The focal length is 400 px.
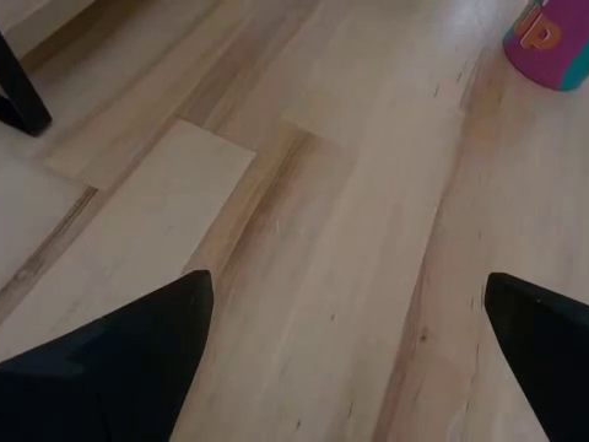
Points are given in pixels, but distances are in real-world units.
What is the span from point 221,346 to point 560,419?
111 millimetres

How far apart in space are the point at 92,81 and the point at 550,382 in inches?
8.73

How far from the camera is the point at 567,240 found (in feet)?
0.649

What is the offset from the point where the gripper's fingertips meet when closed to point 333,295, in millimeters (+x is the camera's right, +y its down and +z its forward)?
(-1, 11, 59)

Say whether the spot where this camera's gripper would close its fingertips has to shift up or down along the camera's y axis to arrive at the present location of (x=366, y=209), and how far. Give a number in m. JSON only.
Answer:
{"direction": "up", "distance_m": 0.026}

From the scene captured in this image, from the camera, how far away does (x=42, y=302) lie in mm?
151

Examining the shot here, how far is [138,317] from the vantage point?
76 mm

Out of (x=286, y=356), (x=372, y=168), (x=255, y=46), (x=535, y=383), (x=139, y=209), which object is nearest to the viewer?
(x=535, y=383)

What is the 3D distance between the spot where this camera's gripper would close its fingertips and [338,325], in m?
0.058

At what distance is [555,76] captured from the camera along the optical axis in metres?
0.247

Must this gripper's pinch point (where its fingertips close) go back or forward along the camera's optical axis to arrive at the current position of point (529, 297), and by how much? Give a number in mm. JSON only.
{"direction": "back", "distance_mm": 22}

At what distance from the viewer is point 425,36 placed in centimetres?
25.9

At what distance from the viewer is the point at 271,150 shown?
199 mm

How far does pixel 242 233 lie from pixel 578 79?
0.788ft

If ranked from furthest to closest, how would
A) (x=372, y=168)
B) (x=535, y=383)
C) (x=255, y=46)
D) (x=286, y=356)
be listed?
(x=255, y=46)
(x=372, y=168)
(x=286, y=356)
(x=535, y=383)

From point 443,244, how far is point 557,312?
110mm

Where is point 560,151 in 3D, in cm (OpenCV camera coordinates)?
(16.0, -4.2, 22.8)

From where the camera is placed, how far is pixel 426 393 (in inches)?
6.04

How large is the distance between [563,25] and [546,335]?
8.88 inches

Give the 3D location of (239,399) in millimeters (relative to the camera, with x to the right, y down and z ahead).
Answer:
(-20, 65, 144)

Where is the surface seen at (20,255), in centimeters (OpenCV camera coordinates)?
(-10.5, 1.3, 15.8)

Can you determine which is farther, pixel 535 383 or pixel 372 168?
pixel 372 168

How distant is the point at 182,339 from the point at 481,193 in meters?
0.175

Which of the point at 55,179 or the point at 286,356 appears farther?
the point at 55,179

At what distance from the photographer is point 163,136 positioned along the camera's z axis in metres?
0.193

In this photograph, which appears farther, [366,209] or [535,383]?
[366,209]

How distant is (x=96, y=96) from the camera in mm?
198
